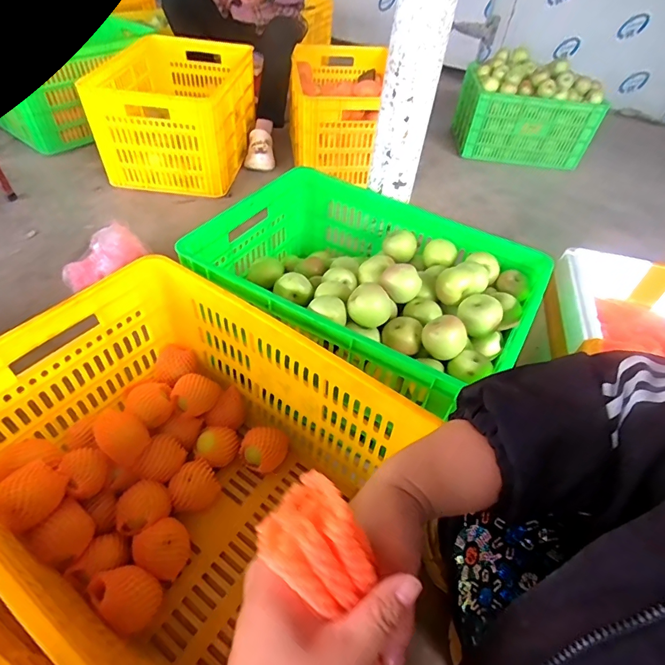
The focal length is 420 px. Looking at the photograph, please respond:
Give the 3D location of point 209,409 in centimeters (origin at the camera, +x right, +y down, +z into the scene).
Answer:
(-23.6, 14.7, 81.6)

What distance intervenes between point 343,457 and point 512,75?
4.721 feet

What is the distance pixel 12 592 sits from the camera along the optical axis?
39.6 cm

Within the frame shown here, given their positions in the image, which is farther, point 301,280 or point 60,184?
point 60,184

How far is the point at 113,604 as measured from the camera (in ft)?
1.920

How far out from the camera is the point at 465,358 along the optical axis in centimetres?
66.7

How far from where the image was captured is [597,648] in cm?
18.9

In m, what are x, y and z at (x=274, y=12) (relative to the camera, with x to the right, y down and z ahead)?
(-0.200, -1.106, 1.465)

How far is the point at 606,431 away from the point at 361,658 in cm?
23.7

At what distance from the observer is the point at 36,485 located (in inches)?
24.13

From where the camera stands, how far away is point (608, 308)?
85.6cm

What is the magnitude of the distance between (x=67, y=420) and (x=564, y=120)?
5.941 ft

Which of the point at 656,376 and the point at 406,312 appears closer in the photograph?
the point at 656,376

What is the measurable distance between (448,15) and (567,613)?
807 millimetres

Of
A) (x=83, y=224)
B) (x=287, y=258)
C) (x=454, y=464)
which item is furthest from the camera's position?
(x=83, y=224)

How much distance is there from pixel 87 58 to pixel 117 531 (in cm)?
150.5

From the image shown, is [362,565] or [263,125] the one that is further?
[263,125]

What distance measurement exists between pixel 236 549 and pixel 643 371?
658 millimetres

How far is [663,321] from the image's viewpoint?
87.0cm

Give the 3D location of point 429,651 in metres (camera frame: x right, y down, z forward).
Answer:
(0.148, 0.487, 0.649)

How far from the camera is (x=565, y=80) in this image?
1.462 metres

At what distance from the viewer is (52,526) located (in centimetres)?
62.3

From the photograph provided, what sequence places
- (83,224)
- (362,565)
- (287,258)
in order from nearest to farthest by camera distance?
1. (362,565)
2. (287,258)
3. (83,224)
